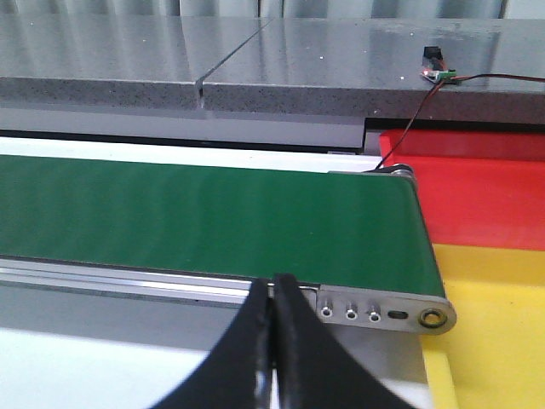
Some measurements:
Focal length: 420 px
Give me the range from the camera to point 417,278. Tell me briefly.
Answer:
26 cm, roughly.
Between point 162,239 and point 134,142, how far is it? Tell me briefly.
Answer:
They're about 37 cm apart.
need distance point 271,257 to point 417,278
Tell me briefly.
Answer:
Best guess: 9 cm.
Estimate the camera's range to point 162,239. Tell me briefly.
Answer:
Maybe 30 cm.
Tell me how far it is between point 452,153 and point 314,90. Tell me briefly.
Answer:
20 cm
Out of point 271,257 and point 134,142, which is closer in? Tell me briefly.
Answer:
Point 271,257 is the nearer one.
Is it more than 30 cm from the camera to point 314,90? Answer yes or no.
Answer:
yes
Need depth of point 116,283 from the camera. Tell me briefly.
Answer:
Somewhere near 28 cm.
